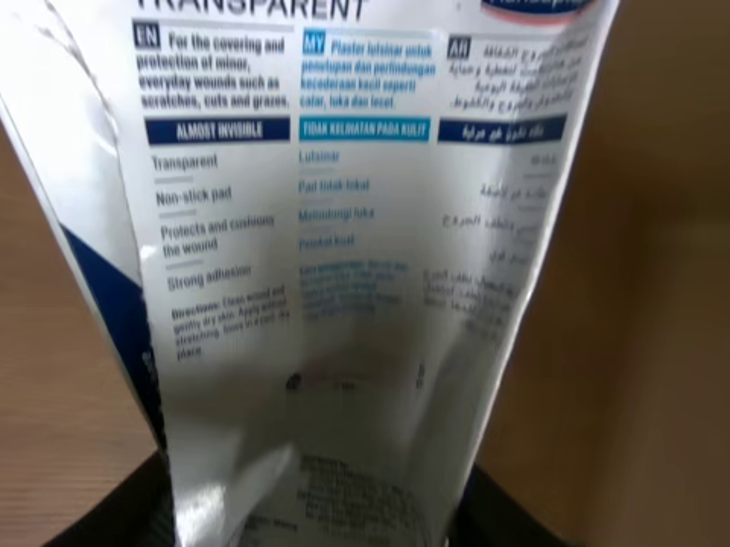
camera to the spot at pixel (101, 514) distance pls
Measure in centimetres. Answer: That's 5.9 cm.
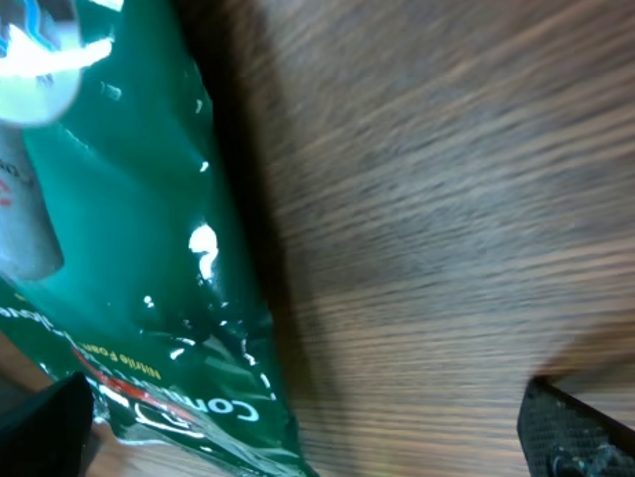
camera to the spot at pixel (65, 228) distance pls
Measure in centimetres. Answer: That's 8.0 cm.
